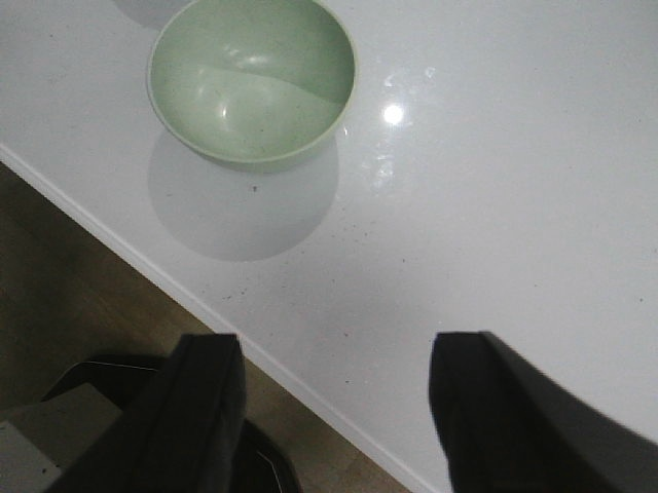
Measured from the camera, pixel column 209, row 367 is 10 cm away.
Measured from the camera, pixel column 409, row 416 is 33 cm away.
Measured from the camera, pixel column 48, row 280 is 109 cm away.
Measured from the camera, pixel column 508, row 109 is 42 cm away.
